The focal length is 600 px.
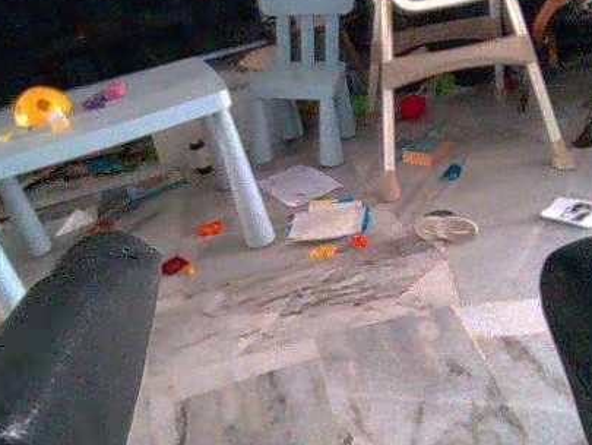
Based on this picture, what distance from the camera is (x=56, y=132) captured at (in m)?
1.50

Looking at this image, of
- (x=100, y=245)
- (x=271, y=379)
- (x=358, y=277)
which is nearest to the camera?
(x=100, y=245)

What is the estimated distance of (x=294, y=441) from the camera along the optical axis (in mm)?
1073

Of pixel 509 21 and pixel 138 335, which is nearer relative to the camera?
pixel 138 335

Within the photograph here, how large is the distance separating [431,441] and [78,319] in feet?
3.41

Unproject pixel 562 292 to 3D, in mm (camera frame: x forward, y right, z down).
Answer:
(95, 43, 11)

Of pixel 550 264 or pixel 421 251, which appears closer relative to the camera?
pixel 550 264

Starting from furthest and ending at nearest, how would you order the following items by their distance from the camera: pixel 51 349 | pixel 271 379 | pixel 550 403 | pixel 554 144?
pixel 554 144
pixel 271 379
pixel 550 403
pixel 51 349

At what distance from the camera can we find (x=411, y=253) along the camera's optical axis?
58.93 inches

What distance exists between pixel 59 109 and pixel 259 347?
81.5 centimetres

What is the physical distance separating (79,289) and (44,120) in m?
1.66

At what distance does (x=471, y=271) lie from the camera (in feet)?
4.56

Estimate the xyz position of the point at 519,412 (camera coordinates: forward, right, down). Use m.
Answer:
(1.028, 0.393, 0.333)

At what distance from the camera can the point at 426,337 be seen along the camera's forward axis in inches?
48.43

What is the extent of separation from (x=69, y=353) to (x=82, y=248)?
0.088 feet

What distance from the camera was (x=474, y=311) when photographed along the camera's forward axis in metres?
1.27

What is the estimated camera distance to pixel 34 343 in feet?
0.23

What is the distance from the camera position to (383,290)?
1.40 metres

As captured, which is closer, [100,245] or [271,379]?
[100,245]

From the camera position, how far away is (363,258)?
1.52 m

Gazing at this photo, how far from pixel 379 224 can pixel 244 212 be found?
0.37m

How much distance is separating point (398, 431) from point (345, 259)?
0.56 meters

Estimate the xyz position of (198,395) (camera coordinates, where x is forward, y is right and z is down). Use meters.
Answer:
(1.221, -0.199, 0.355)
